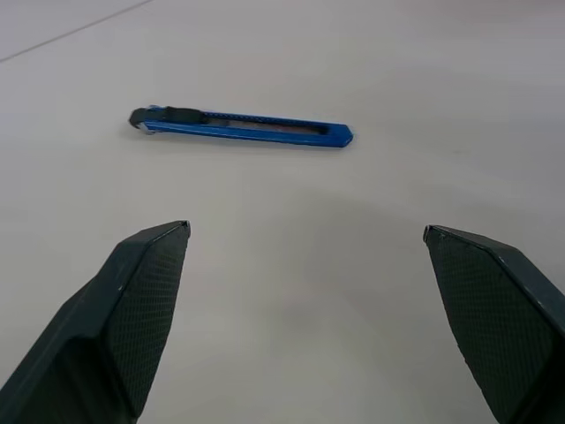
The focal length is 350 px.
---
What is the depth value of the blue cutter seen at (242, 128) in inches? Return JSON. {"value_in": 7.4}
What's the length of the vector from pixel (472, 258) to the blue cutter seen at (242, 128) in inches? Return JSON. {"value_in": 5.4}
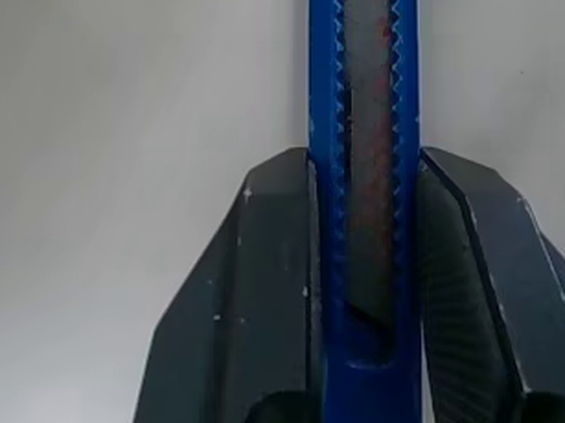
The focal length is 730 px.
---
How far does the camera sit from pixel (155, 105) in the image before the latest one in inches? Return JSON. {"value_in": 8.2}
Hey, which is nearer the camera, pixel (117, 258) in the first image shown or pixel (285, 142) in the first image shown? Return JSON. {"value": "pixel (117, 258) in the first image shown"}
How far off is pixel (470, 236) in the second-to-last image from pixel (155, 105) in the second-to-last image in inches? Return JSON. {"value_in": 7.3}
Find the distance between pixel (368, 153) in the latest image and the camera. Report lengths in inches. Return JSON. {"value_in": 3.7}
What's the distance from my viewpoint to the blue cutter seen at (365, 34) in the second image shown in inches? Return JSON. {"value_in": 3.8}
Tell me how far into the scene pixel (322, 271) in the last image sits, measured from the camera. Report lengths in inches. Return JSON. {"value_in": 3.6}
